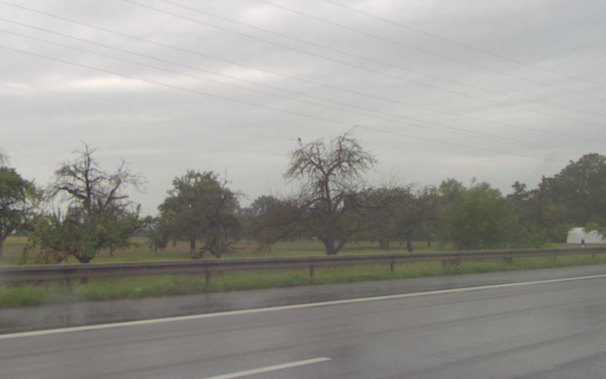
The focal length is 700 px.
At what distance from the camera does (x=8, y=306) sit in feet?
41.3

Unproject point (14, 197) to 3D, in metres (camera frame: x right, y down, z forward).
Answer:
(-22.15, 0.49, 51.28)

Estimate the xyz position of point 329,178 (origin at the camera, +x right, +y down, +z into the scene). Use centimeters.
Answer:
(167, -64, 4800)

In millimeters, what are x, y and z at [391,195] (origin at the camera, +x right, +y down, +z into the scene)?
(5573, 378, 46723)

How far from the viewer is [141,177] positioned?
34.3m

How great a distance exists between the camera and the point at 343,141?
47.2 meters

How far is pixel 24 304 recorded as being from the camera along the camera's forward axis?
42.5ft

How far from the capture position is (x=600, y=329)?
34.8ft

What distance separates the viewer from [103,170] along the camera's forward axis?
3410cm

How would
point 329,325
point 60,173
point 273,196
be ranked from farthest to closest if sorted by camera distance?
point 273,196
point 60,173
point 329,325

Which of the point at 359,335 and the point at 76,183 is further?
the point at 76,183

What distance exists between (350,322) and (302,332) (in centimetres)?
136

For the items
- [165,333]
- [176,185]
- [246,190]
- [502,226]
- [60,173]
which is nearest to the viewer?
[165,333]

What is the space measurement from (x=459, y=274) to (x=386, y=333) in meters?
13.2

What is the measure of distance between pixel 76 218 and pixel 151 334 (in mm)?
27091

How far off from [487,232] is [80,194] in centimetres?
3801

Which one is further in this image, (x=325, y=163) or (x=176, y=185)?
(x=176, y=185)

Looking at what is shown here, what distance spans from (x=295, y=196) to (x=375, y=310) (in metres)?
34.2

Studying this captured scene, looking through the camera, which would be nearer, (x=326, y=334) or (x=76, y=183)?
(x=326, y=334)

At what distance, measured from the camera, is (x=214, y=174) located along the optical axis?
68.5 metres

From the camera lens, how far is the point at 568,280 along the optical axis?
20247 mm

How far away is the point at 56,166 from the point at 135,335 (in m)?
25.0

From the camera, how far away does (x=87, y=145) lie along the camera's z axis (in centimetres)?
3264
